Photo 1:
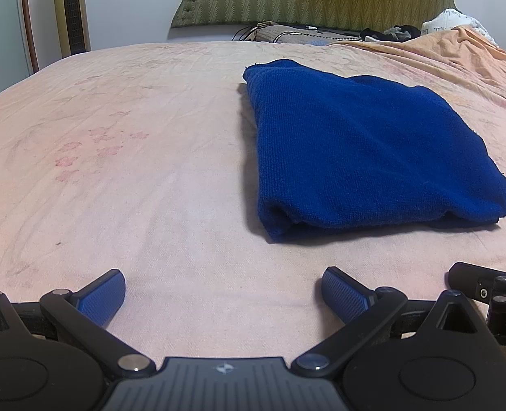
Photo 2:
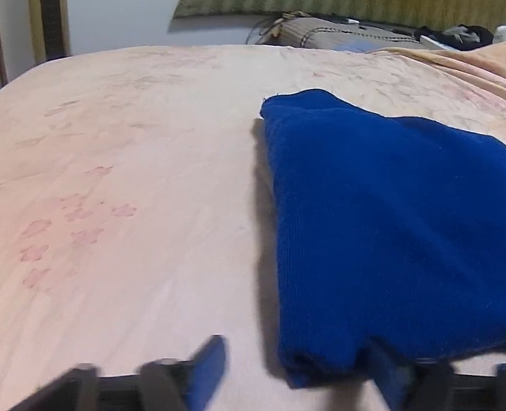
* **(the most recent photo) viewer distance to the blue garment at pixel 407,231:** 19.2 cm
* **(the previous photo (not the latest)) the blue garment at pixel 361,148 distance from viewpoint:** 19.5 cm
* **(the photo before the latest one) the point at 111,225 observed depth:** 17.2 cm
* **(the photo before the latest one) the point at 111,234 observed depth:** 16.6 cm
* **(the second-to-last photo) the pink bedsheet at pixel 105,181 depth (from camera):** 20.6 cm
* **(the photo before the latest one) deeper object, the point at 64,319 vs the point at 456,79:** The point at 456,79
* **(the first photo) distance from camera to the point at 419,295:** 14.2 cm
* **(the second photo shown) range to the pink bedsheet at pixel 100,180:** 29.5 cm
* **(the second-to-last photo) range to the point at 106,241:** 16.1 cm
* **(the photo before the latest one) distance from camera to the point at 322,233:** 17.6 cm
